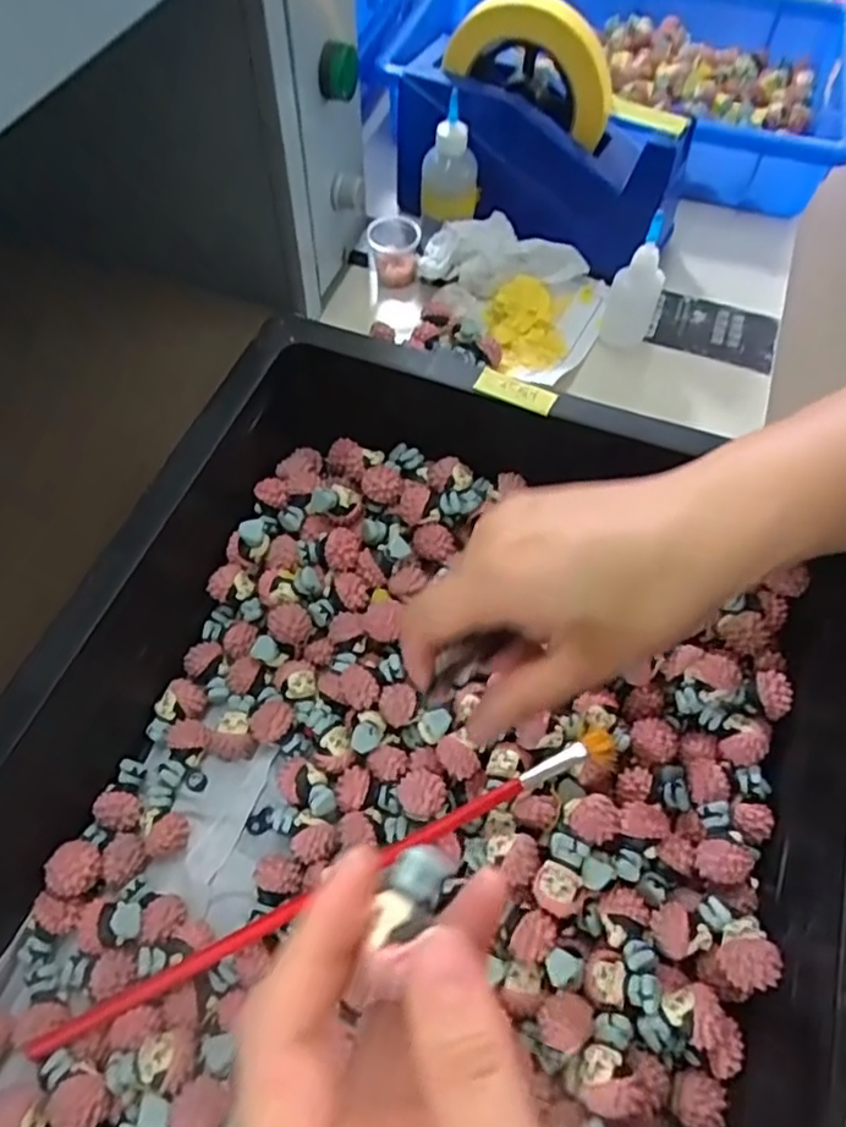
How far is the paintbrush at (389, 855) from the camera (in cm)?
28.0
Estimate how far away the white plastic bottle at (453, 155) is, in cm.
48.6
